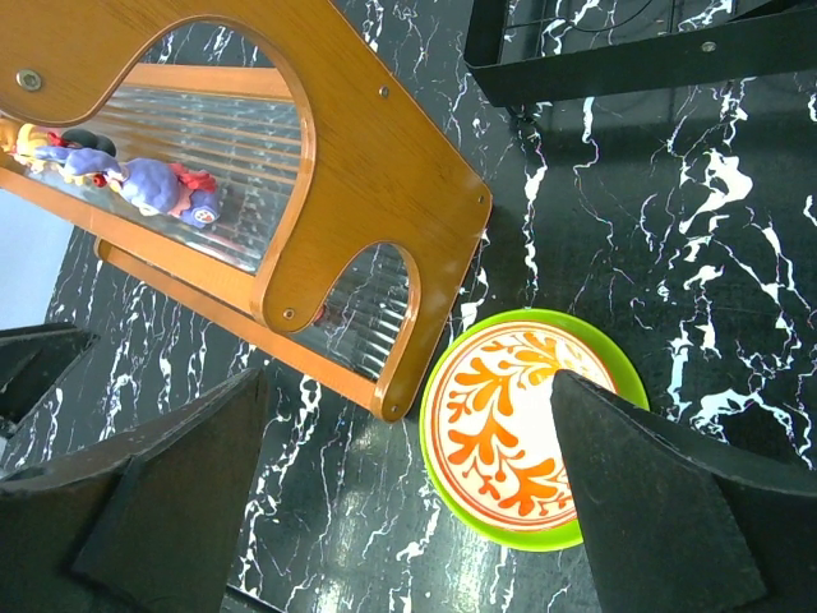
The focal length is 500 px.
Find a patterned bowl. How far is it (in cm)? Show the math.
Location: (492, 456)
Opposite edges: (472, 528), (574, 318)
Span in pixels = √((574 − 472)² + (528 − 318)²) = 233 px
Actual span ≈ 14.9 cm
Depth = focal length × actual span ÷ span in pixels = 500 × 14.9 ÷ 233 = 32.0 cm
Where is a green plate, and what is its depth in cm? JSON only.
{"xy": [628, 379], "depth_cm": 28.8}
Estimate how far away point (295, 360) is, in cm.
42.3
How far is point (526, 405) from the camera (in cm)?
32.1
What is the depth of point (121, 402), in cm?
57.7
